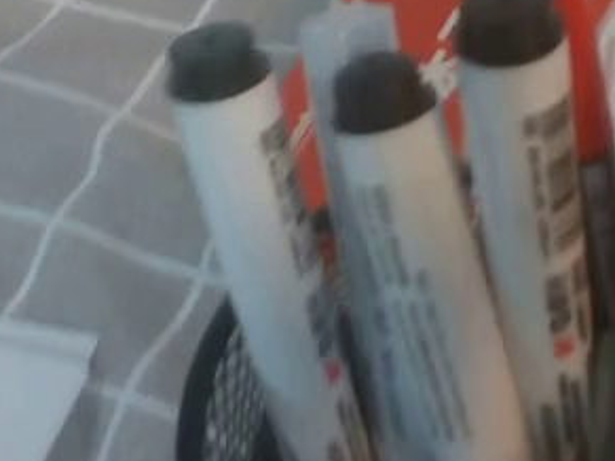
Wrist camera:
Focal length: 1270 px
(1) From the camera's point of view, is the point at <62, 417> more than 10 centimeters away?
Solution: Yep
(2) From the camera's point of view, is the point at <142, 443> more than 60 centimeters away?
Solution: Nope
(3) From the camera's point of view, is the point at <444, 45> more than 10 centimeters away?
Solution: Yep
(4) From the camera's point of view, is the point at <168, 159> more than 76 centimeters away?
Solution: Nope
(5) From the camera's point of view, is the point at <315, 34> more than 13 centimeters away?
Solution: Yep
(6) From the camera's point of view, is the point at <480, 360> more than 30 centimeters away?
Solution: Nope
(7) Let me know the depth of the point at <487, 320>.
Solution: 19.7 centimeters
